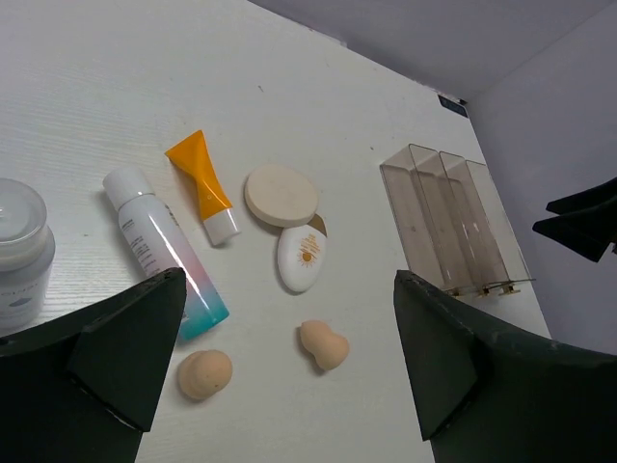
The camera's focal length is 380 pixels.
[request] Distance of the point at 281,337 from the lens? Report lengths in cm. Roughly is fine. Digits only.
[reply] 39
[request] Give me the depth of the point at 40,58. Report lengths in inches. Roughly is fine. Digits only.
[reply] 14
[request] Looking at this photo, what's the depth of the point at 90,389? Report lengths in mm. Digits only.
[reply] 84
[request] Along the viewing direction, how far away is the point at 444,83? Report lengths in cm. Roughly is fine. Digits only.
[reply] 87
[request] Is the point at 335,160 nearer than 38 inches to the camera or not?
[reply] Yes.
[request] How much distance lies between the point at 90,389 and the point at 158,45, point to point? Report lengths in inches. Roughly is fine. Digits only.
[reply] 18
